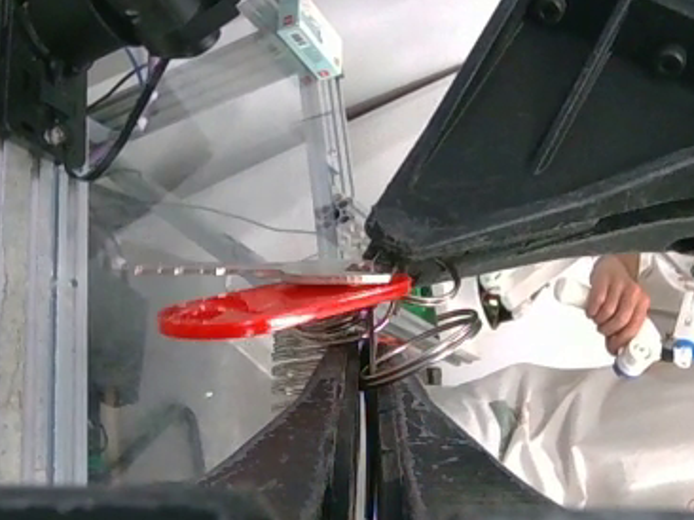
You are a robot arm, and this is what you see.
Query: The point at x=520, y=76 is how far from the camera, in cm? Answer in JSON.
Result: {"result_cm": 16.1}
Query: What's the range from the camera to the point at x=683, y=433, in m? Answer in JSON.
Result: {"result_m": 1.001}
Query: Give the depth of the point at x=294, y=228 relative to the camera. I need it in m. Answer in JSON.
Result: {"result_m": 0.961}
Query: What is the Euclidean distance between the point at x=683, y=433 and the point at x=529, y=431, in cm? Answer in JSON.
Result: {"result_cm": 21.1}
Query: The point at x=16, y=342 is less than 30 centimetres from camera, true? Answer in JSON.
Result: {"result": false}
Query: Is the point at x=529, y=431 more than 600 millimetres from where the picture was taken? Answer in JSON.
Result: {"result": true}
